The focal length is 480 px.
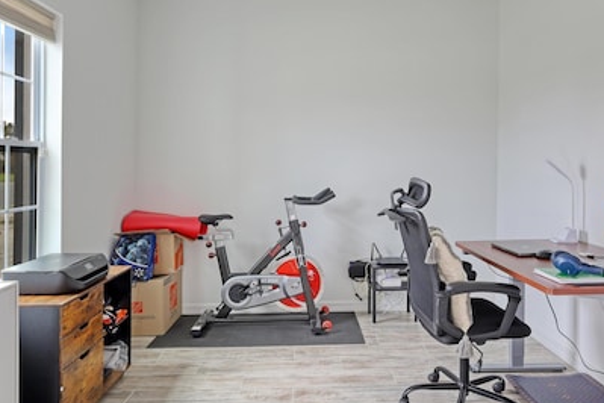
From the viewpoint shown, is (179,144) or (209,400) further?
(179,144)

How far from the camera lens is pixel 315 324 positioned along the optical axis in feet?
12.5

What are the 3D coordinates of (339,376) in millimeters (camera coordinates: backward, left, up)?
(-3038, -242, -1086)

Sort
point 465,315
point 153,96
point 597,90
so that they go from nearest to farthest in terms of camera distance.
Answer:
point 465,315 < point 597,90 < point 153,96

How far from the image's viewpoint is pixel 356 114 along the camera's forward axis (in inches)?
169

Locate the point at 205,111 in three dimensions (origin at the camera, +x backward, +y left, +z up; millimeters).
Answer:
(-4285, 859, 811)

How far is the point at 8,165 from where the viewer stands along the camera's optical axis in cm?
271

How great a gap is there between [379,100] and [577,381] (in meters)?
2.63

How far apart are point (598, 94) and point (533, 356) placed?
181cm

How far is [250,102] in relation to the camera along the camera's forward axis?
168 inches

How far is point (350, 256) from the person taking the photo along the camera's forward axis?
436cm

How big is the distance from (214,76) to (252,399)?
2.73 meters

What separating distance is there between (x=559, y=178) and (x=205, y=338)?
283 cm

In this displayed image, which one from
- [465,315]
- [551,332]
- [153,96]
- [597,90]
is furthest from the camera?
[153,96]

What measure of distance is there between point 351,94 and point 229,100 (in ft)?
3.62

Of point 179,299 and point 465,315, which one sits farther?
point 179,299

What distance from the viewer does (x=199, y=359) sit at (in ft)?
11.0

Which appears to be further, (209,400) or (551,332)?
(551,332)

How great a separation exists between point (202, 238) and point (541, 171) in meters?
2.78

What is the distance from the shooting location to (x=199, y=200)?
14.1 ft

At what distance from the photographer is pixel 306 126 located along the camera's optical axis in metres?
4.29

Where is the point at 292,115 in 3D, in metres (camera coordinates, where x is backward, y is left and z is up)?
(-4.28, 0.08, 0.78)

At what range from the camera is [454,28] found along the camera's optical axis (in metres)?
4.22
